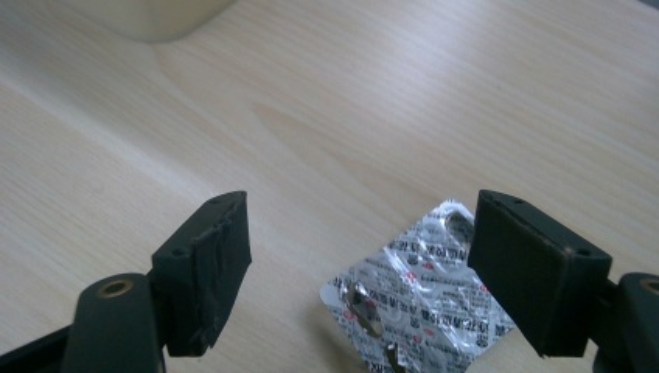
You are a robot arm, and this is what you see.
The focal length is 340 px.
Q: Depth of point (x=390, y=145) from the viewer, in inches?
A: 7.5 inches
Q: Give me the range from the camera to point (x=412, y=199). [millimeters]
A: 175 millimeters
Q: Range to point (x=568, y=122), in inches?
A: 8.9 inches
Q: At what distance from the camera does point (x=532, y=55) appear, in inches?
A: 10.1 inches
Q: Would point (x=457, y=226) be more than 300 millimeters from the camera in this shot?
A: No
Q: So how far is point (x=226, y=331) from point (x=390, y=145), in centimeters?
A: 12.4 centimeters
